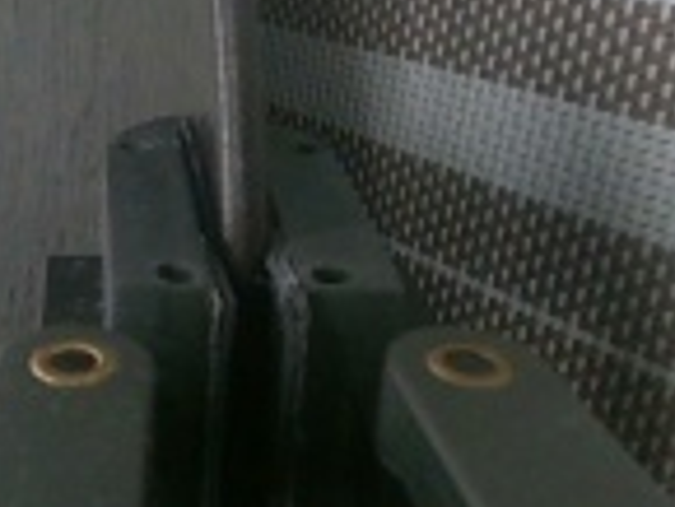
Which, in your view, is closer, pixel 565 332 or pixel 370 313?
pixel 370 313

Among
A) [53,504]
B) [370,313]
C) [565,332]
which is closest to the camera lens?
[53,504]

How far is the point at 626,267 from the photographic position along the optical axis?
11.2 centimetres

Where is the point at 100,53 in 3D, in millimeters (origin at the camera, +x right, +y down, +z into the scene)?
(-36, -31, 151)

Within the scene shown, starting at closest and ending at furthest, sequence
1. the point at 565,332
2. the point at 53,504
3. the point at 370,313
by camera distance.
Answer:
the point at 53,504 → the point at 370,313 → the point at 565,332

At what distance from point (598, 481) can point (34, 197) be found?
13.4 centimetres

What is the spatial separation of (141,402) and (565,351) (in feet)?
0.204

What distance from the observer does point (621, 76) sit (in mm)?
109

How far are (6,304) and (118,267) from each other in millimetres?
122

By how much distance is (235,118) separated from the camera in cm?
8.6

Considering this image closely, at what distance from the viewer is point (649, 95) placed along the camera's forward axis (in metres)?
0.107

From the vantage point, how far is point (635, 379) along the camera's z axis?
0.113 meters

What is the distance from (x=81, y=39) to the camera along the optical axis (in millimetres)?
157

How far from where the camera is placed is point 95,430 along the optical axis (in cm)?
6.5

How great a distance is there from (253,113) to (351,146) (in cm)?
5.3

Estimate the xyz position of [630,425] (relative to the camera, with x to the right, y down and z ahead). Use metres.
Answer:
(0.029, 0.017, 0.114)

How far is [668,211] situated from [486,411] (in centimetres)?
4.4

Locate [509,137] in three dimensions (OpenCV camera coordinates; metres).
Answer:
(0.018, -0.013, 0.120)

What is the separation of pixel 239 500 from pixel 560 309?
46 mm

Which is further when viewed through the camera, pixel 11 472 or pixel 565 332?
pixel 565 332

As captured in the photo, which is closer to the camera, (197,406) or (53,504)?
(53,504)

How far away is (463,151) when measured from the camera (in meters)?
0.125

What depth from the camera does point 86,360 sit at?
0.241 feet
